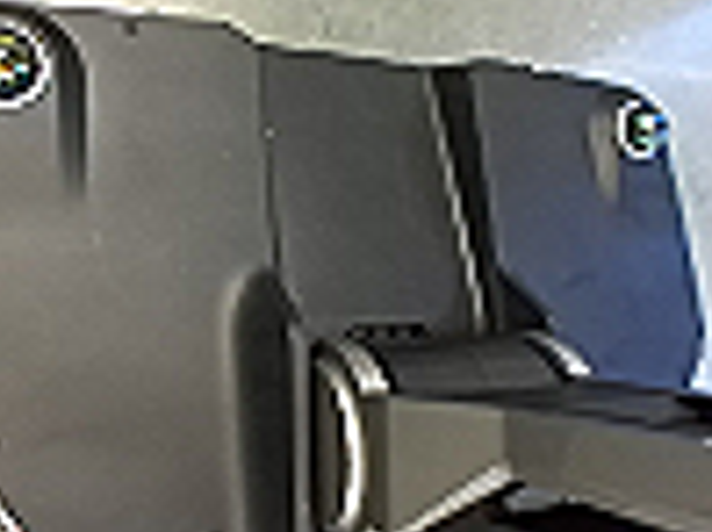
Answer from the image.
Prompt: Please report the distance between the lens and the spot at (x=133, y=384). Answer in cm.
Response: 39.6 centimetres

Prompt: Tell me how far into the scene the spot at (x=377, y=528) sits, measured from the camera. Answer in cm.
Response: 35.7 centimetres

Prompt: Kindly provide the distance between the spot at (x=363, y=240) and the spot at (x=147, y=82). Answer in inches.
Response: 8.0 inches

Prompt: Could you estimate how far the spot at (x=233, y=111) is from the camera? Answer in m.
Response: 0.460 metres

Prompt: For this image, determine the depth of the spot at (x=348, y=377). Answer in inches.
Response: 14.8 inches

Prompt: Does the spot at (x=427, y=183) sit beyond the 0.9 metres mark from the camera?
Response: nope

